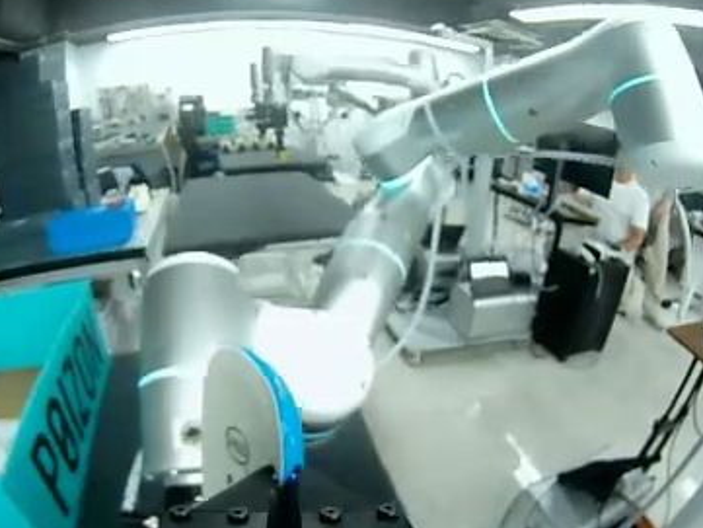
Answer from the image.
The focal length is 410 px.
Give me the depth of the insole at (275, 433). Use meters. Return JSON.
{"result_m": 0.113}
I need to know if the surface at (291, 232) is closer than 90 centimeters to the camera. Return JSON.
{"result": false}
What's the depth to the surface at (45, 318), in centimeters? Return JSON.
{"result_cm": 53.7}
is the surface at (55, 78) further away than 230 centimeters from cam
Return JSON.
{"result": false}
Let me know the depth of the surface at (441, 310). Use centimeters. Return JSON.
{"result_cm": 205.9}
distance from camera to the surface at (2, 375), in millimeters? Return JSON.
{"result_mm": 517}
